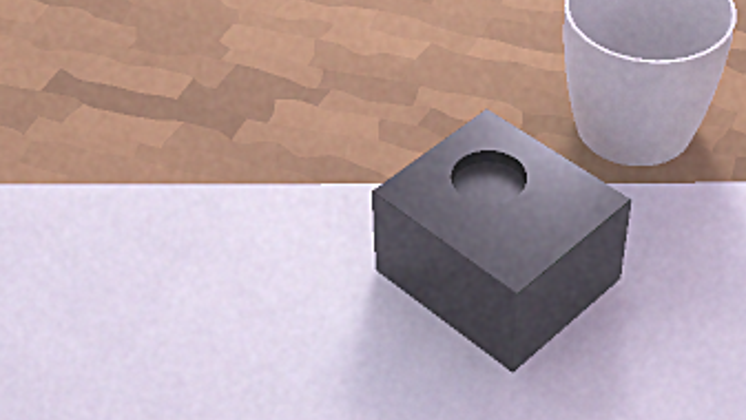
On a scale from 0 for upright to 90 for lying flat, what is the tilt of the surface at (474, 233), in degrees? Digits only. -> 90
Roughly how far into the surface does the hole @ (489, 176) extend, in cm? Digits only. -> 0.8
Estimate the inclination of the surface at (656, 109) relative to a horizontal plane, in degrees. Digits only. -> 83
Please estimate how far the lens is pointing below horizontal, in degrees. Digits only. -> 46
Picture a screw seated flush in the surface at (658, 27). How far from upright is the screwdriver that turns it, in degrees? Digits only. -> 82
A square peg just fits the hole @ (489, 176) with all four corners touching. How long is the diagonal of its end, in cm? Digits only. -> 3.6
